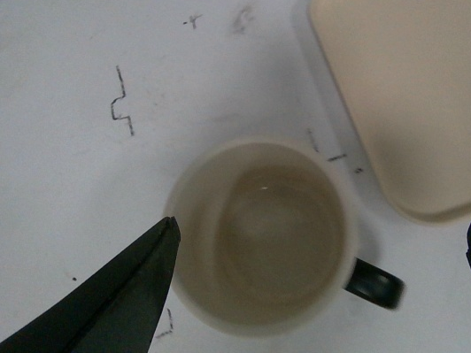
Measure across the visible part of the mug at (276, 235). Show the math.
Actual size ≈ 9.5 cm
Endpoints: (255, 138), (296, 326)
Size in pixels = √((296 - 255)² + (326 - 138)²) = 192 px
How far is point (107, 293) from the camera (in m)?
0.07
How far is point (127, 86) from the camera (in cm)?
30.5
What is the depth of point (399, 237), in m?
0.24
